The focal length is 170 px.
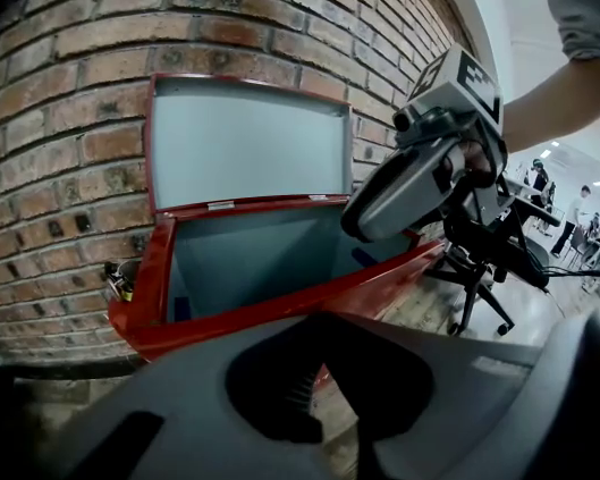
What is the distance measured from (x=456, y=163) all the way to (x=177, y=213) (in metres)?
0.299

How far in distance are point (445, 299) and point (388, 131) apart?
3.021 feet

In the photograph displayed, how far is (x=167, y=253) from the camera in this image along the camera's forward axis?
0.136 meters

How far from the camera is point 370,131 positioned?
37.5cm

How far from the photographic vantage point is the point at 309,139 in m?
0.297

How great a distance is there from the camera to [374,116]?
358mm

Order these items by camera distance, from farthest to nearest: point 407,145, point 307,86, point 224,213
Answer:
point 307,86 > point 224,213 > point 407,145

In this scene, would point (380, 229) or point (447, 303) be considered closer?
point (380, 229)

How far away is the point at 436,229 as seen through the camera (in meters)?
1.123

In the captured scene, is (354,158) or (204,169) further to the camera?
(354,158)

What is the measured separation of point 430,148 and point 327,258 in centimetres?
33.9

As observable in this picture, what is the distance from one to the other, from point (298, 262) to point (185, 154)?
29.3 centimetres

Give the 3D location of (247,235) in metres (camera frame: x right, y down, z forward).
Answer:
(-0.089, -0.007, 0.288)

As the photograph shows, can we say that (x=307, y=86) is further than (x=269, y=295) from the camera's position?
No

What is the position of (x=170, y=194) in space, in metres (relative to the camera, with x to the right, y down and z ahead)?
(-0.192, -0.064, 0.218)

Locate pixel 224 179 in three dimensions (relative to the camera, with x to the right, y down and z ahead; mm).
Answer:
(-121, -93, 252)

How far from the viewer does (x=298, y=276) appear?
0.399 meters

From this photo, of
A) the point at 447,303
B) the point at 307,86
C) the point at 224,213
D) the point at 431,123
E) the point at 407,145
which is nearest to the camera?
the point at 431,123

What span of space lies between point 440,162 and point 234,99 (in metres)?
0.298

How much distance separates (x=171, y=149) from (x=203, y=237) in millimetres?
140

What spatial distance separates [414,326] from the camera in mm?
616

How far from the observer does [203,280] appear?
28.2 centimetres

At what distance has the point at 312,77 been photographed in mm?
249
